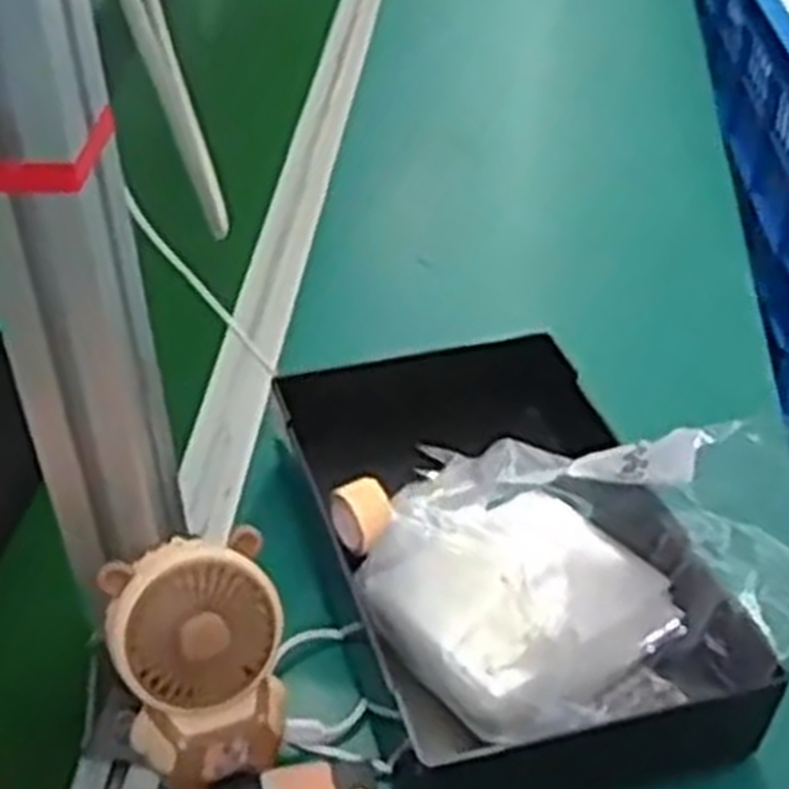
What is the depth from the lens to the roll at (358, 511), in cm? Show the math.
Edges: (341, 485), (366, 554)
Actual size parallel to the image plane ≈ 3.6 cm
Apparent size = √((366 - 341)² + (554 - 485)²) = 73 px
Focal length ≈ 1170 px
Distance = focal length × actual size / apparent size = 1170 × 3.6 / 73 = 57.7 cm
